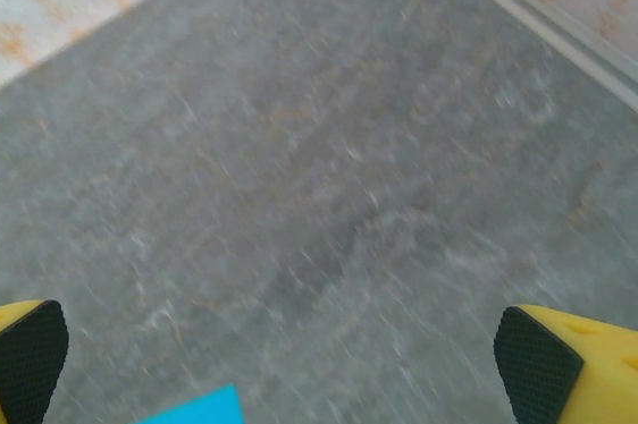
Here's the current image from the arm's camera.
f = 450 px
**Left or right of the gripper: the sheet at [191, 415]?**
left

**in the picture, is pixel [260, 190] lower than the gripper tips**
no

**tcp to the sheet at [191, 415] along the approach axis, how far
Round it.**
approx. 0.11 m

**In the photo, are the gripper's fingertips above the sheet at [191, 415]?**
yes

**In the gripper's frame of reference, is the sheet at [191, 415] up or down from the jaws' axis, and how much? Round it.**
down: 0.20 m

